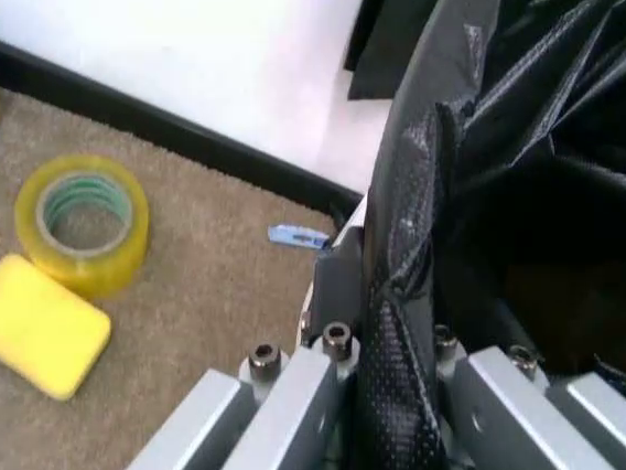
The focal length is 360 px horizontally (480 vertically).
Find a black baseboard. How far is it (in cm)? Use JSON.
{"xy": [23, 73], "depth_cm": 43.3}
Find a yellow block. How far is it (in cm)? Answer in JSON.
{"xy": [45, 332], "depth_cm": 34.2}
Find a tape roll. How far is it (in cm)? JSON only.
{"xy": [67, 181], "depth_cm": 39.9}
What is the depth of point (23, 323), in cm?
33.6
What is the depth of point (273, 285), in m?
0.508
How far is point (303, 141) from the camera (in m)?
0.515
